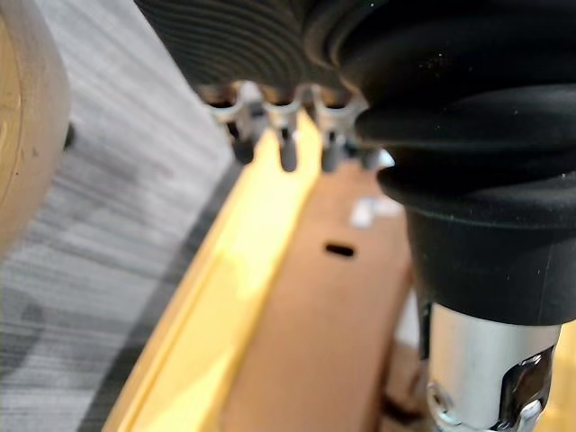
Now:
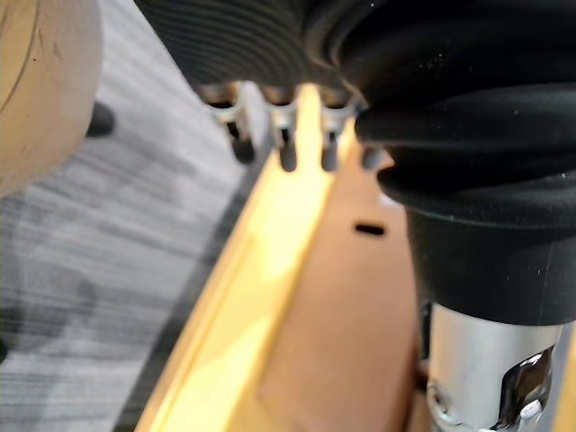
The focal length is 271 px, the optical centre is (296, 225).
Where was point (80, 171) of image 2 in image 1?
hidden
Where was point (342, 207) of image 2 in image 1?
[312, 227]
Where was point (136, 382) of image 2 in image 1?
[86, 414]
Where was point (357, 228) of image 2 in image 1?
[328, 248]
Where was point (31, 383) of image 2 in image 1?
out of view
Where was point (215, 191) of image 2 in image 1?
[182, 206]
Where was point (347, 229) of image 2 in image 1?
[318, 249]
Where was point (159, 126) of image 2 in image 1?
[124, 139]
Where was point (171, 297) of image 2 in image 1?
[128, 320]
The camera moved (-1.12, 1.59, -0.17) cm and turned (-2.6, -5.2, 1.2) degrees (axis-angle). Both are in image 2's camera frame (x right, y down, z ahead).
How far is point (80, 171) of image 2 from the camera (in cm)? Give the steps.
Match in image 1: hidden, so can't triangulate
Depth by eye ~ 46.6 cm
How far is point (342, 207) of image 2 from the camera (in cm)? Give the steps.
Match in image 1: (312, 227)
Lens distortion: small
With the camera's turn undone = (312, 227) rotated by (2.6, 5.2, -1.2) degrees = (337, 214)
Parallax in y = 214 - 207 = 7 px, too small to triangulate
Depth by eye ~ 56.4 cm
